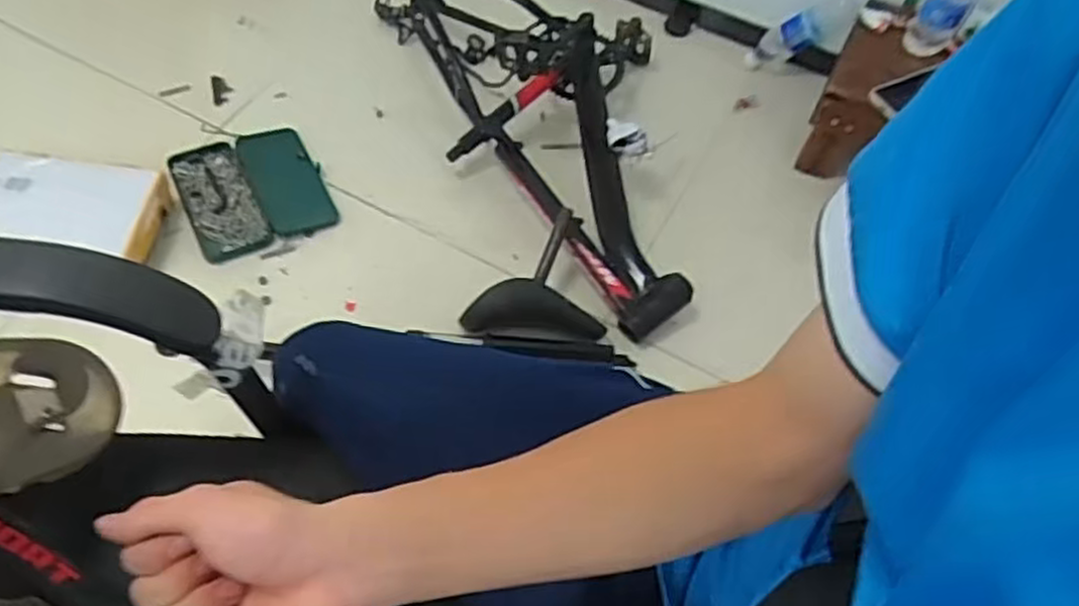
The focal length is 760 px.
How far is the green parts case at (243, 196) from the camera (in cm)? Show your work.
Edges: (184, 213), (320, 170)
True size ≈ 24.9 cm
Size in the image = √((320 - 184)² + (213 - 170)²) = 143 px
Distance = focal length × true size / size in the image = 760 × 24.9 / 143 = 132.3 cm
